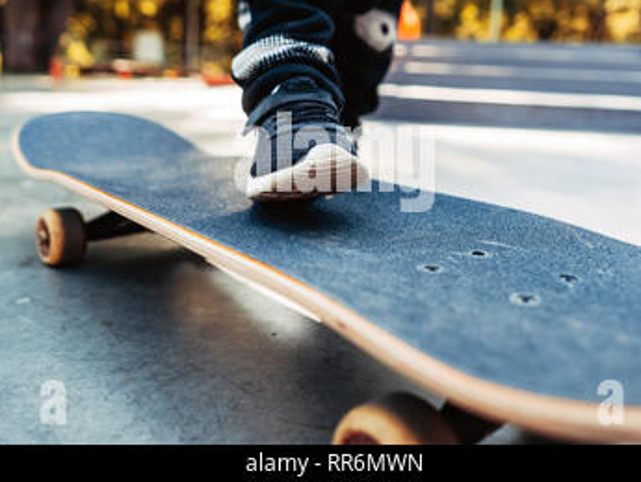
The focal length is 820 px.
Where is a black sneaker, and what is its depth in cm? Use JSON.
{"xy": [303, 155], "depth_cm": 53.8}
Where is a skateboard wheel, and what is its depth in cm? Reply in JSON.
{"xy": [394, 423], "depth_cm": 38.4}
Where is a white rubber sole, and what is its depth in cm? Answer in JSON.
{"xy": [311, 177], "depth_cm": 52.3}
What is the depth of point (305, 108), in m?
0.590
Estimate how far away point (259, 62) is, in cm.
63.8
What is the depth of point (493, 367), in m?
0.359
